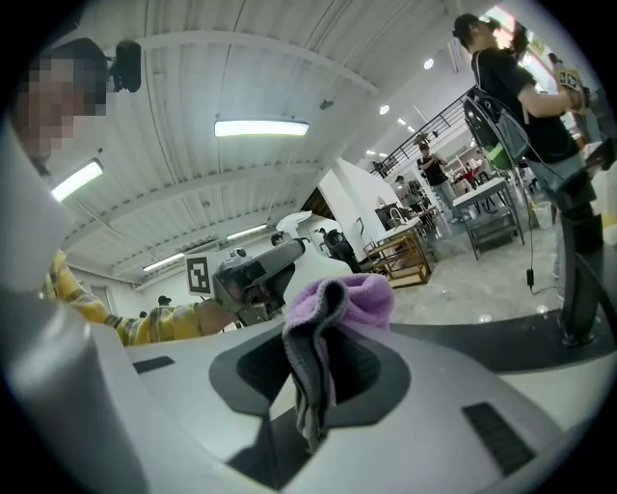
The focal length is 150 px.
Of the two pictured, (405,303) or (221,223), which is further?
(221,223)

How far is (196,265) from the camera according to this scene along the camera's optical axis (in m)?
0.182

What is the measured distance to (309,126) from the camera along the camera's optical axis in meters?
1.973

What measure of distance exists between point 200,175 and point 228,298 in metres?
2.544

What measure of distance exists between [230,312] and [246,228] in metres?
4.261

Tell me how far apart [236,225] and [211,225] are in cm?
63.5

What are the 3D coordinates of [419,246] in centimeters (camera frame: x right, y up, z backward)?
(151.2, 1.2, -177.6)

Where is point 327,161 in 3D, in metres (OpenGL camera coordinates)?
(0.324, 1.801, -2.801)

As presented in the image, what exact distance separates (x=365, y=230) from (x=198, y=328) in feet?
11.355

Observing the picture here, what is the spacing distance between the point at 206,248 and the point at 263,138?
3.541 metres

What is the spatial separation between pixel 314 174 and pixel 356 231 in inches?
66.11

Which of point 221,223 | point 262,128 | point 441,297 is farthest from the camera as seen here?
point 221,223

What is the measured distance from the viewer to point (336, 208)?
3.499m

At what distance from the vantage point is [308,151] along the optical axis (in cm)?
257.6

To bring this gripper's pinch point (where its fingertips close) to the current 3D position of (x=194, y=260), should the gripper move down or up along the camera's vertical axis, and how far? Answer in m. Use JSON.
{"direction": "up", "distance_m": 0.033}

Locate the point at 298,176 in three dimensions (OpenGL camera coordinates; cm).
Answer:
(-31.3, 166.1, -319.7)

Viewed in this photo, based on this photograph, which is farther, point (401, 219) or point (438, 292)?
point (401, 219)

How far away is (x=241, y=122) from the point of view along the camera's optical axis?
1153 millimetres

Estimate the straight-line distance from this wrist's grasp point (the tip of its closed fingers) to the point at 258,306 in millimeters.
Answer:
114

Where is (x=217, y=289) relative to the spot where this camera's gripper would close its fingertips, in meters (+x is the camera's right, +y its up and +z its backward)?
(-0.119, -0.004, -0.065)

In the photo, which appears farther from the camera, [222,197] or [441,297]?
[222,197]

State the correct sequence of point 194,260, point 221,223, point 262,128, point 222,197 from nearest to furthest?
point 194,260, point 262,128, point 222,197, point 221,223

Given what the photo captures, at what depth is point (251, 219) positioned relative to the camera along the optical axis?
147.50 inches

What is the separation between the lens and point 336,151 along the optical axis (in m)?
2.543

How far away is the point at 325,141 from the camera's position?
2.462 m

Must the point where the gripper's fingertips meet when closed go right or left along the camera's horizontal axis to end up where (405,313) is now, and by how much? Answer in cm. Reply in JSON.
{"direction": "right", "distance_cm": 102.0}

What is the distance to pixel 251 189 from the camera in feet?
9.254
